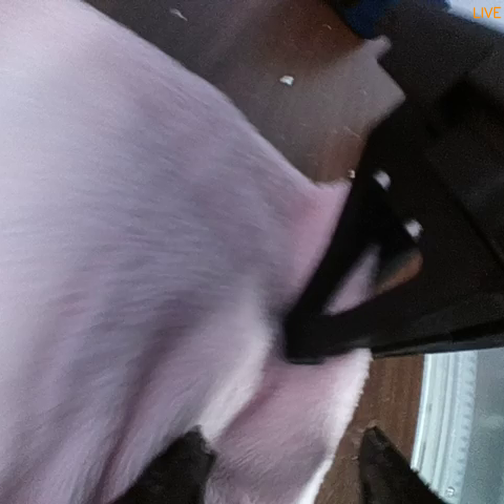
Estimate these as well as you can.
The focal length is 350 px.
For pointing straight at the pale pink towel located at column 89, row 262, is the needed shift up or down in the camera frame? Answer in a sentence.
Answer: Shift up.
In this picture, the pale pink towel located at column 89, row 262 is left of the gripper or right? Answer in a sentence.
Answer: Pretty sure it's left.
